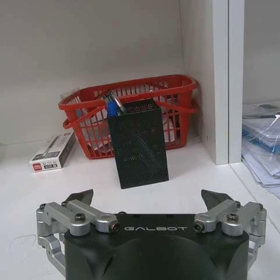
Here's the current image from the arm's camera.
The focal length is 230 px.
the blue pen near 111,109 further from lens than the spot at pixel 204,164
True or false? false
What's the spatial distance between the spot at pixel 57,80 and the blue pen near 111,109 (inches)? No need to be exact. 12 in
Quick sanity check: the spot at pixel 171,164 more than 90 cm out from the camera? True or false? false
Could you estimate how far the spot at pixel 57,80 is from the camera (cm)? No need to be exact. 54 cm
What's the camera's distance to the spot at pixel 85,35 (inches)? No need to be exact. 20 in
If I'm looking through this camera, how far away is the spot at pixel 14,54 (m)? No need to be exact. 0.52 m
